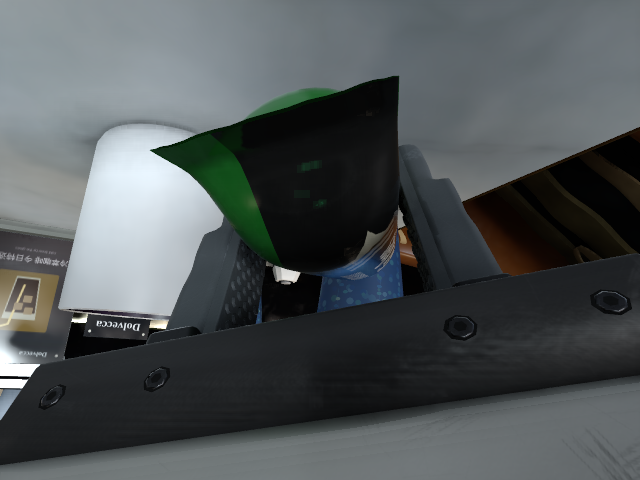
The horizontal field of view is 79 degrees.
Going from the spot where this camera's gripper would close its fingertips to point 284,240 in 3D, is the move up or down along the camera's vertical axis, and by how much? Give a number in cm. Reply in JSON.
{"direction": "down", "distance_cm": 2.0}

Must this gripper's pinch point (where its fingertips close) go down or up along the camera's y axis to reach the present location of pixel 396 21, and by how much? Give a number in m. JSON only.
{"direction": "up", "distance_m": 0.091}

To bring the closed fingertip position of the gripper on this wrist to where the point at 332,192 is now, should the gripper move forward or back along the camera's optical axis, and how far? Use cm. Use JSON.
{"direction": "back", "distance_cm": 5.6}

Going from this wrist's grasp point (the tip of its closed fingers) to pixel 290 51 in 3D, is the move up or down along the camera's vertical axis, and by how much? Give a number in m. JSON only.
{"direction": "up", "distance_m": 0.088}

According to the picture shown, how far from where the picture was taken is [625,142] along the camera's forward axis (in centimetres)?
48.5

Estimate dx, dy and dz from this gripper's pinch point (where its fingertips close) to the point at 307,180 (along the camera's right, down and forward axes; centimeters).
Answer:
(-0.6, 0.6, -5.7)

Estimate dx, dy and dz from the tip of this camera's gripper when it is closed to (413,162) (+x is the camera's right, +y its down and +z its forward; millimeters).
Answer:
(28, -5, -24)

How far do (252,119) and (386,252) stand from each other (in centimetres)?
9.6

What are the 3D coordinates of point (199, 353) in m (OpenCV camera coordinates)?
(-0.021, 0.020, 0.068)

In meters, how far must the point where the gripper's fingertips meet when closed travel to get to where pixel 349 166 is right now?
0.06

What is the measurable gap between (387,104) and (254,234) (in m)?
0.05

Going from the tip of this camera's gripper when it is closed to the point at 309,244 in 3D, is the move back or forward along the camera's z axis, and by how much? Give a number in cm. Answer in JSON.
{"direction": "back", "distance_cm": 5.1}

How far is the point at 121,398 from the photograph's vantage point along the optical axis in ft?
0.21

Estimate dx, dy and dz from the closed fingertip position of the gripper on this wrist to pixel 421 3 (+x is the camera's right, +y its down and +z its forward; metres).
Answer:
(0.046, -0.094, 0.036)

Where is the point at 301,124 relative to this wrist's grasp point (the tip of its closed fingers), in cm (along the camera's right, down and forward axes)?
(-0.7, -0.4, -6.9)

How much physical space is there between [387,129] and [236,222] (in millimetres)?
45

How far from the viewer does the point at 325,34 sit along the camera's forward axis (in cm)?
21.0

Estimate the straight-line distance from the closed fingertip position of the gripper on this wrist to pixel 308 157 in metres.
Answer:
0.06

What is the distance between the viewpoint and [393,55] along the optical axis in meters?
0.22

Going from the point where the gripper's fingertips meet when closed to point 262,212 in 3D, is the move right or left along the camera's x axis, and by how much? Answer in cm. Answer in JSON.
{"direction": "left", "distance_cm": 1.7}
